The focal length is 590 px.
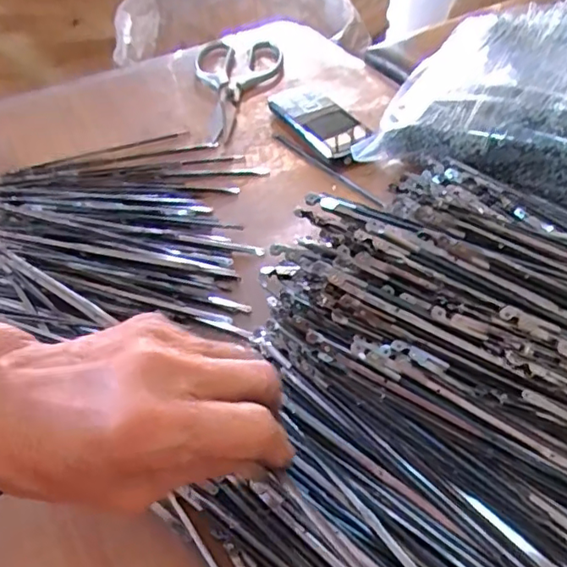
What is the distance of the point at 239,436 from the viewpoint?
0.214 metres

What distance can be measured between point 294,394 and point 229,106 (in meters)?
0.360

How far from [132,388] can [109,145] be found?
1.271 ft

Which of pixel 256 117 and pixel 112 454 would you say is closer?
pixel 112 454

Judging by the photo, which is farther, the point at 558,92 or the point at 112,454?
the point at 558,92

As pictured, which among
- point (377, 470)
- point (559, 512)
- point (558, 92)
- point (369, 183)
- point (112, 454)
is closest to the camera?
point (112, 454)

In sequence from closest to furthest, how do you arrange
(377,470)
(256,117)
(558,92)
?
(377,470) → (558,92) → (256,117)

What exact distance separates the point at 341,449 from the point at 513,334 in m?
0.101

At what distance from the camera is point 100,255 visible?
431mm

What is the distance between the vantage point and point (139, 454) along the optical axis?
0.677ft

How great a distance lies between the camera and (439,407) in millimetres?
274

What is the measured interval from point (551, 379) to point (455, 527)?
7.9 cm

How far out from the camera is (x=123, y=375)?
0.694 feet

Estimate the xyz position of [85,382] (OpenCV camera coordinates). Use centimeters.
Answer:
(-7.4, 3.7, 21.8)

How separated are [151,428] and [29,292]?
24.5 centimetres

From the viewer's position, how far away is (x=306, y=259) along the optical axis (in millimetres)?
314

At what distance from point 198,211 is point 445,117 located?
20.6 cm

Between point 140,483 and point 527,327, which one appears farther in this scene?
point 527,327

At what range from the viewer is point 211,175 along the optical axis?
507 mm

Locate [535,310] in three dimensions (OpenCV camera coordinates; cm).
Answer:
(11.8, 1.3, 27.5)

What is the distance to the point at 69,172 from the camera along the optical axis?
52.3 centimetres

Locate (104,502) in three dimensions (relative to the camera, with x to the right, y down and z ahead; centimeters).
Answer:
(-6.9, 8.4, 22.6)

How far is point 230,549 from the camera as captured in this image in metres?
0.281
